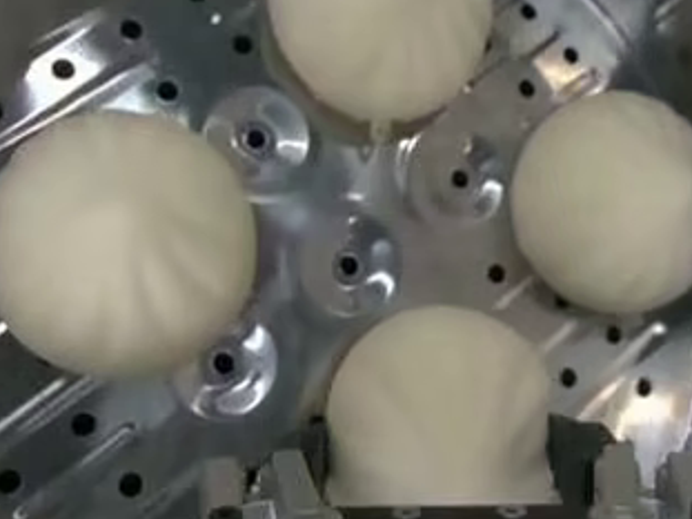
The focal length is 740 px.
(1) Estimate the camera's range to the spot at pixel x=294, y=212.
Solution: 251 millimetres
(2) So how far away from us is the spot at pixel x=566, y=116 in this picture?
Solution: 238 millimetres
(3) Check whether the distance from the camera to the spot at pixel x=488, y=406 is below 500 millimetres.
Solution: Yep
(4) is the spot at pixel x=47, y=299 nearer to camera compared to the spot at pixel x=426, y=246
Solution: Yep
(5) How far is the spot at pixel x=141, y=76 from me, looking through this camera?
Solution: 248 millimetres
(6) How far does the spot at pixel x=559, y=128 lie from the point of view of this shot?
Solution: 236 millimetres
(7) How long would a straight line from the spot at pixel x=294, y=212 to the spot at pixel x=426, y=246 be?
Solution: 47 millimetres
